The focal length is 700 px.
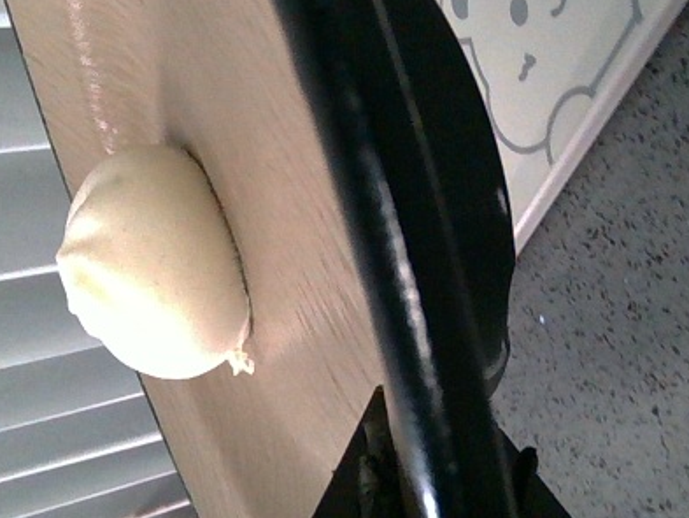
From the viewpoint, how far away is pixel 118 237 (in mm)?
164

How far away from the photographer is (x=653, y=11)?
0.17 m

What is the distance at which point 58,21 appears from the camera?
0.23m

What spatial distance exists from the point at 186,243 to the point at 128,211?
1.5 cm

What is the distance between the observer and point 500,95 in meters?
0.24

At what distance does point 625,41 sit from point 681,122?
2.6 centimetres

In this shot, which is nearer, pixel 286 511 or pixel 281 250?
pixel 281 250

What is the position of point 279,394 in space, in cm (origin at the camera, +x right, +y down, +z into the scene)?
(-1.7, 3.5, 18.0)

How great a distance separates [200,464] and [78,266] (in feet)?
0.38

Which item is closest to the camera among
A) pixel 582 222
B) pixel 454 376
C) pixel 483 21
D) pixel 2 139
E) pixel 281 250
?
pixel 454 376

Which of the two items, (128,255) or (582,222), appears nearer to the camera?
(128,255)

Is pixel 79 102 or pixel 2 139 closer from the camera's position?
pixel 79 102

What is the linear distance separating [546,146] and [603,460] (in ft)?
0.33

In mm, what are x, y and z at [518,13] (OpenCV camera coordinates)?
(56, -79, 222)

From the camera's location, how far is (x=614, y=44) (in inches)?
7.24

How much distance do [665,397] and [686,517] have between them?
0.109 feet

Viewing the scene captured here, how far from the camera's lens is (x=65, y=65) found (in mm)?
237

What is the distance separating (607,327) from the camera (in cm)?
20.9

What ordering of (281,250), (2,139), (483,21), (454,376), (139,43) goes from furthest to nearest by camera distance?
1. (2,139)
2. (483,21)
3. (139,43)
4. (281,250)
5. (454,376)

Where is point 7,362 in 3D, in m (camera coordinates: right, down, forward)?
(-0.350, 0.108, 0.724)

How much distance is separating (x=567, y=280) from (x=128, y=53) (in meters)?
0.15

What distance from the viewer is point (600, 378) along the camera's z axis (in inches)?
8.50

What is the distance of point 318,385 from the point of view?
0.515 ft
